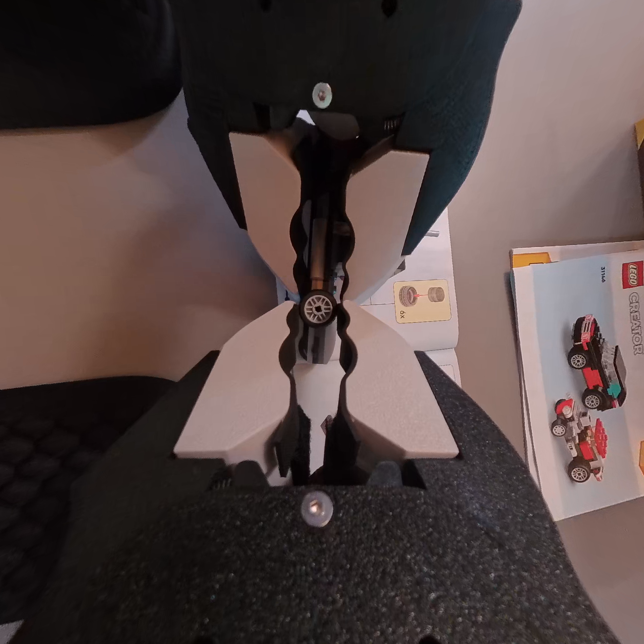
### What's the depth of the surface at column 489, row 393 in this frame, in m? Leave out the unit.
0.205

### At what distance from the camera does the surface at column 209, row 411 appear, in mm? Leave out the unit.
73

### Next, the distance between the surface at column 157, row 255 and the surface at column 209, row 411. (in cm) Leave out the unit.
14.1

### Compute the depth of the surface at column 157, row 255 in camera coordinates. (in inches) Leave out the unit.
6.8

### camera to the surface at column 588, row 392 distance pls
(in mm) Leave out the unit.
215

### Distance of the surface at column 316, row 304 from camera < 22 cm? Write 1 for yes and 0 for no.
1

